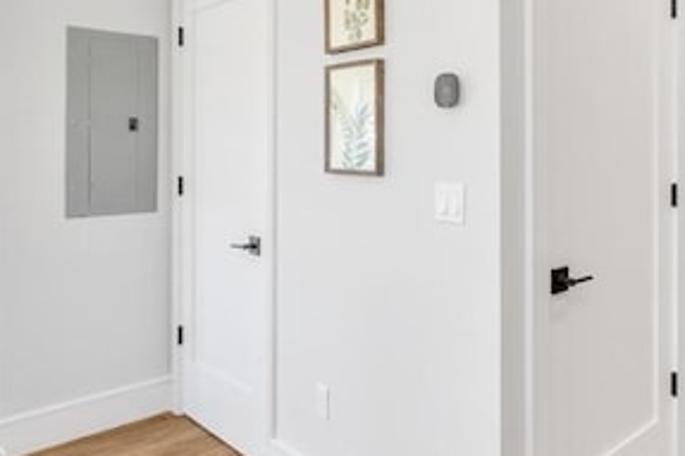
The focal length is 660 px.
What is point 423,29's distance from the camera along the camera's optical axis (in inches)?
75.6

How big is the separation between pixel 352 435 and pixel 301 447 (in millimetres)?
343

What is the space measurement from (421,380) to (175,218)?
189 centimetres

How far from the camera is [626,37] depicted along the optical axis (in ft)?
6.78

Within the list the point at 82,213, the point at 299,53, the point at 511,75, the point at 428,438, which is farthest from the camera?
the point at 82,213

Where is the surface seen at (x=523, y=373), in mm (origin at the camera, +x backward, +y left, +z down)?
(-1848, -516, 405)

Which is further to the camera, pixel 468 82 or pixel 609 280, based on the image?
pixel 609 280

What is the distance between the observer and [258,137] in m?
2.89

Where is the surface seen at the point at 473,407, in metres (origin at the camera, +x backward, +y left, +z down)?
(-1.88, -0.38, 0.49)

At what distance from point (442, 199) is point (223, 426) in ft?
6.03

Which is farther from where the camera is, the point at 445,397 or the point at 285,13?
the point at 285,13

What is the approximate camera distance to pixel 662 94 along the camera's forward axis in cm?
223

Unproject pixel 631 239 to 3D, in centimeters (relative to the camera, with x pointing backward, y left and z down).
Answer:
(-218, -101, 5)

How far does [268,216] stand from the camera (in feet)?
8.93

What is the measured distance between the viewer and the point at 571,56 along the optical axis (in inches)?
74.7

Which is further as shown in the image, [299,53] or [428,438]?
[299,53]

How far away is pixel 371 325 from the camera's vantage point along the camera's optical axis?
2250 millimetres

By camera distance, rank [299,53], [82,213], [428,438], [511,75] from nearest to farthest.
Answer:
[511,75]
[428,438]
[299,53]
[82,213]

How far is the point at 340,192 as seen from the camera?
235 centimetres

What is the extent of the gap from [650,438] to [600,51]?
1.42 meters

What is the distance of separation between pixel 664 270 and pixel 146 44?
264 cm

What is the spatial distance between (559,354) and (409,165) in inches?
28.8

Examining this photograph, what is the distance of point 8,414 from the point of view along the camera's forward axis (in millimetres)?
3286
